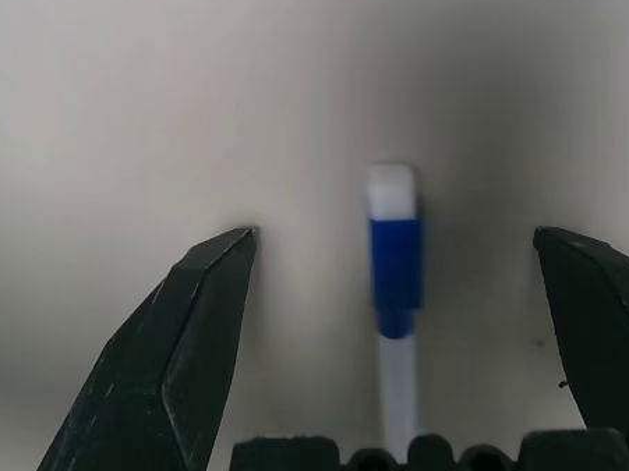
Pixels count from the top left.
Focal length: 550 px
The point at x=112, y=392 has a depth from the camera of eight centimetres.
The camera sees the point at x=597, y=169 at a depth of twelve centimetres.
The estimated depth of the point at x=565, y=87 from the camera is eleven centimetres.
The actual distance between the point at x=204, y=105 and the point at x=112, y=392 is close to six centimetres.
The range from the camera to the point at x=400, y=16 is ten centimetres.
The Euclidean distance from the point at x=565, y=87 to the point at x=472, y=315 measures six centimetres.
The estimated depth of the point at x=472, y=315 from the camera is fourteen centimetres.
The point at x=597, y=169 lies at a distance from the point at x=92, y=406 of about eleven centimetres.
